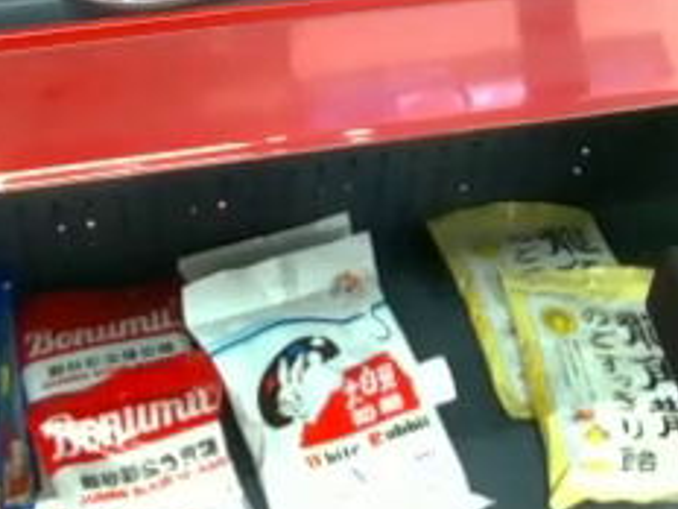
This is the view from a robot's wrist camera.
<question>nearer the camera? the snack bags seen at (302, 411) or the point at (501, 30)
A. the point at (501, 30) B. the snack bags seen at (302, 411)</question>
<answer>A. the point at (501, 30)</answer>
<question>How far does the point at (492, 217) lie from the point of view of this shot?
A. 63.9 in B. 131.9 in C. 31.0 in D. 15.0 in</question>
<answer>C. 31.0 in</answer>
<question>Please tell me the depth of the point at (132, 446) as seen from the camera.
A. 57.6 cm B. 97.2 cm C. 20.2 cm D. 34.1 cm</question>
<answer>A. 57.6 cm</answer>
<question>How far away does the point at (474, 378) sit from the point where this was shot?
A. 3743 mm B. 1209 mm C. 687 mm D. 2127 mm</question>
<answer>C. 687 mm</answer>
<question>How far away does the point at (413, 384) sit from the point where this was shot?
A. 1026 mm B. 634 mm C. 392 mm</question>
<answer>B. 634 mm</answer>
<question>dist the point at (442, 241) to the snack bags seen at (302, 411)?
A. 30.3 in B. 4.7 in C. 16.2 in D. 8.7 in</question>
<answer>D. 8.7 in</answer>
